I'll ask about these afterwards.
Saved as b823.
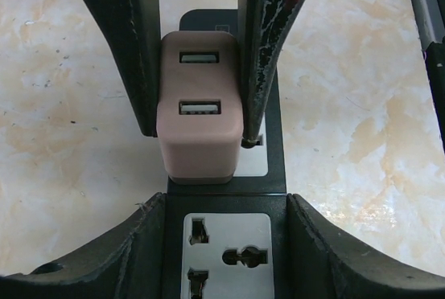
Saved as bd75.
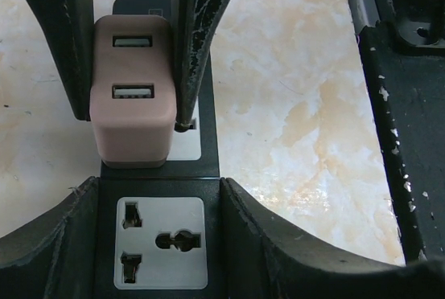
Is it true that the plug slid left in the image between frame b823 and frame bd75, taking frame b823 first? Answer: yes
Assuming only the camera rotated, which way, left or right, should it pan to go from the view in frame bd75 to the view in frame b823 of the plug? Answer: left
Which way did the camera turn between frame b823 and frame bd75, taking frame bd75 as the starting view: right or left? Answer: left
